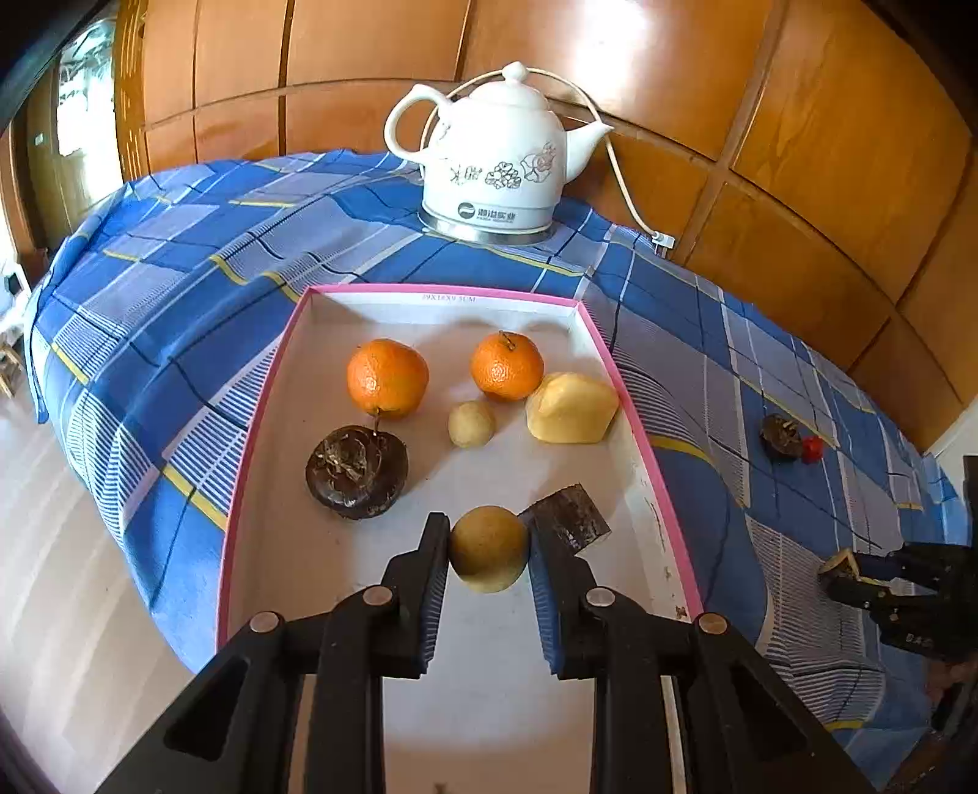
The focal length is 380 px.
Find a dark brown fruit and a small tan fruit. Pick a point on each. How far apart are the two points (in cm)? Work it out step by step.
Dark brown fruit: at (356, 472), depth ≈ 14.8 cm
Small tan fruit: at (471, 423), depth ≈ 18.1 cm
Difference in the image plane ≈ 5.1 cm
Depth difference = 18.1 - 14.8 = 3.3 cm
Distance = sqrt(difference in the image plane^2 + depth difference^2) = sqrt(5.1^2 + 3.3^2) = 6.1 cm
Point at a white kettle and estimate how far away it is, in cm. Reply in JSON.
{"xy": [499, 165], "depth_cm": 28.6}
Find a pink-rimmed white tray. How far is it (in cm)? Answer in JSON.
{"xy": [438, 294], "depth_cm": 23.5}
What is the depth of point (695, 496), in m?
0.19
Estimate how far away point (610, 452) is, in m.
0.20
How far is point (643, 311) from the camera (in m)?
0.32
